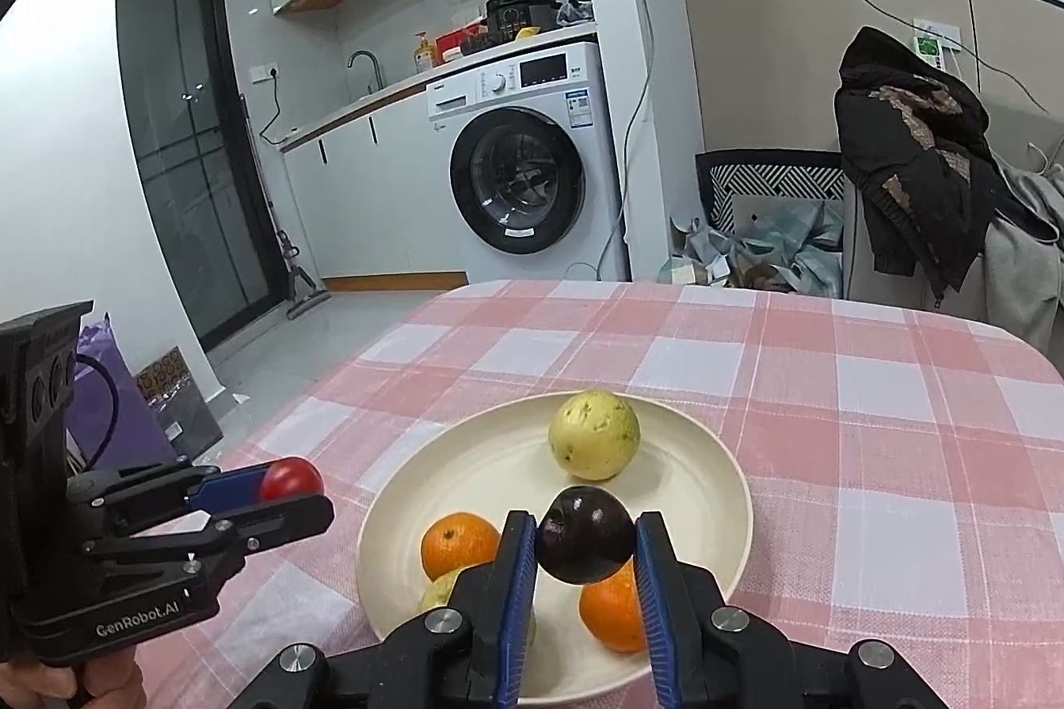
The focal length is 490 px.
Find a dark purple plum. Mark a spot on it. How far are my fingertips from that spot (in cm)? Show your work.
Where the fingertips would meet: pixel (586, 544), depth ≈ 12.9 cm
Dark purple plum: pixel (588, 532), depth ≈ 11.3 cm
Ahead = object depth - fingertip depth = 11.3 - 12.9 = -1.6 cm
Right of the fingertips ≈ 0.0 cm
Down from the fingertips ≈ -0.7 cm
Straight-line distance = √(ahead² + right² + down²) = √((-1.6)² + 0.0² + (-0.7)²) = 1.7 cm
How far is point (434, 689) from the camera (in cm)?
6.4
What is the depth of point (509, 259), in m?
1.54
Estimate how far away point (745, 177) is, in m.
1.54
